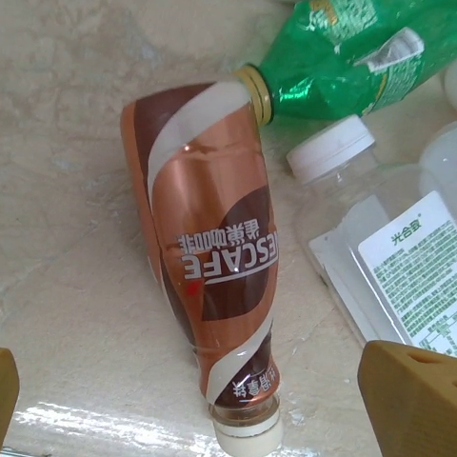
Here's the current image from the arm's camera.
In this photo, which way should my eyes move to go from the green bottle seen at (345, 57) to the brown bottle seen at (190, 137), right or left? Left
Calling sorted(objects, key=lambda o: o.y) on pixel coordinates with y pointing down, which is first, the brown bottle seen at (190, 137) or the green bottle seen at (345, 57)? The green bottle
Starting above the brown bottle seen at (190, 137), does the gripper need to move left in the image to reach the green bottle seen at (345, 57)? No
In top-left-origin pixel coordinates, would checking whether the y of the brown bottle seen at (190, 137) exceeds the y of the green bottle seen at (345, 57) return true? Yes
